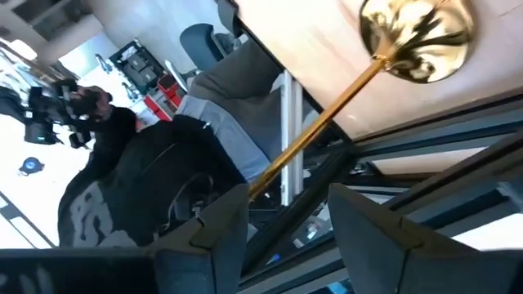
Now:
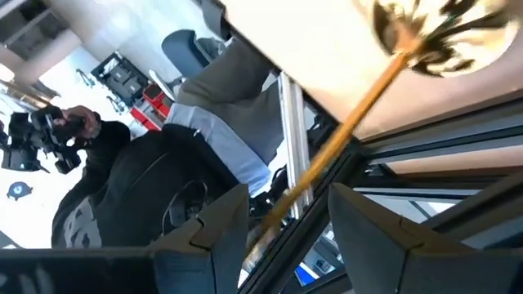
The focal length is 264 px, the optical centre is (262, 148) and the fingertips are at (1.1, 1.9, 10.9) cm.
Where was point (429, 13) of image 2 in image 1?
[405, 26]
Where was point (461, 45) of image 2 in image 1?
[426, 57]
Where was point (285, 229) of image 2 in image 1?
[274, 213]
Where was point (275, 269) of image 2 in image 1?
[261, 247]
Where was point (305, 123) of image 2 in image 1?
[302, 120]
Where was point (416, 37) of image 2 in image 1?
[393, 45]
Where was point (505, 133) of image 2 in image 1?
[467, 136]
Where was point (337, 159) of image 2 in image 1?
[329, 155]
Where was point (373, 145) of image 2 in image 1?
[360, 144]
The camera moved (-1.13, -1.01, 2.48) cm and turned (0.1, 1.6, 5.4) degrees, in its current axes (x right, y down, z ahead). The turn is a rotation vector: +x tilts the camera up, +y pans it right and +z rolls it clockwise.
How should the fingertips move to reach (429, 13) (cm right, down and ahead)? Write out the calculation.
In image 1: (405, 26)
Lens distortion: small
With the camera's turn undone = (405, 26) rotated by (-0.1, -1.6, -5.4) degrees = (384, 16)
Parallax in x = 384 - 429 = -45 px
Pixels from centre = 384 - 262 = 122 px
Depth = (focal length * move right - pixels from centre * move ahead) / parallax = (264 * (-1.13) - 122 * 2.48) / (-45) = (-298.32 - 302.56) / (-45) = -600.88 / (-45) = 13.4 cm
Right of the camera ≈ 8.6 cm
Down from the camera ≈ -7.0 cm
Offset = (right, down, depth) - fingertips = (8.6, -7.0, 13.4) - (1.1, 1.9, 10.9) = (7.5, -8.9, 2.5) cm
Would the fingertips close on that exact spot? no
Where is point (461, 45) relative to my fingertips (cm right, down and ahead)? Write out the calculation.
In image 1: (426, 57)
Lens distortion: small
With the camera's turn undone = (426, 57) rotated by (-0.1, -1.6, -5.4) degrees = (407, 45)
Parallax in x = 407 - 461 = -54 px
Pixels from centre = 407 - 262 = 145 px
Depth = (focal length * move right - pixels from centre * move ahead) / parallax = (264 * (-1.13) - 145 * 2.48) / (-54) = (-298.32 - 359.6) / (-54) = -657.92 / (-54) = 12.2 cm
Right of the camera ≈ 9.3 cm
Down from the camera ≈ -4.9 cm
Offset = (right, down, depth) - fingertips = (9.3, -4.9, 12.2) - (1.1, 1.9, 10.9) = (8.2, -6.8, 1.3) cm
Would the fingertips close on that exact spot? no
